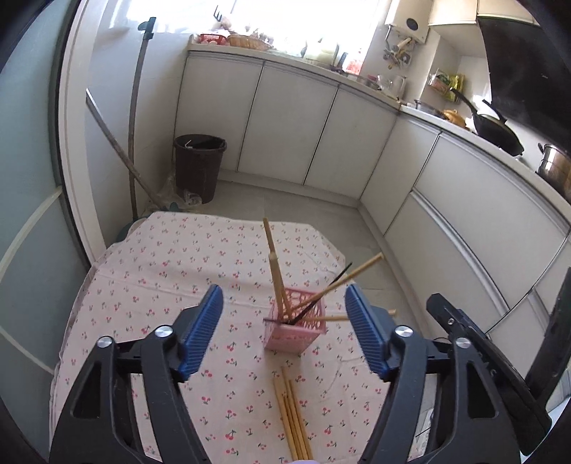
### From the camera, how far is the point at column 217, row 141? (Unit: centimetres)
approx. 101.2 centimeters

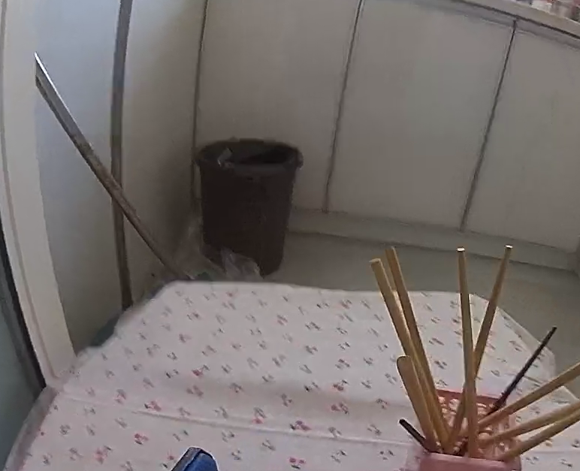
### From the camera, how far is the point at column 240, row 140? (Unit: centimetres)
approx. 120.0 centimeters

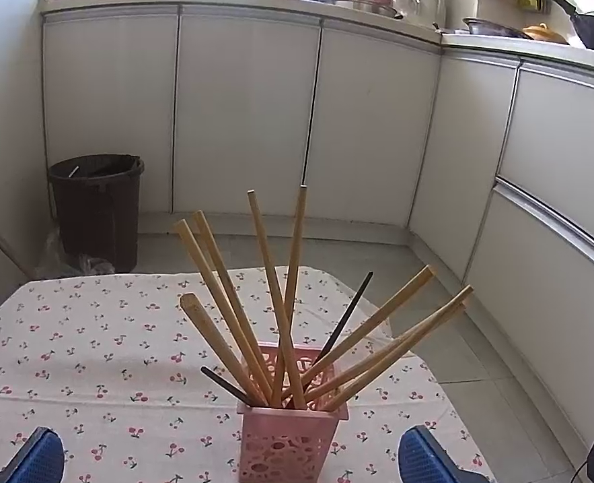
### From the camera, how far is the point at column 238, row 178? (Unit: centimetres)
approx. 126.3 centimeters

